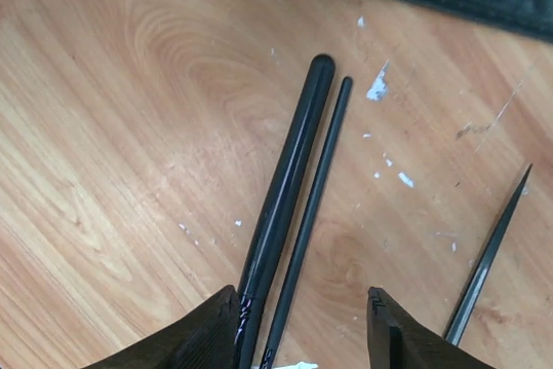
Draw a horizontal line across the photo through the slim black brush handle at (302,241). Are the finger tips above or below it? below
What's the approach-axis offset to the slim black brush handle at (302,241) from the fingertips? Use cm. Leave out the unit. 4.9
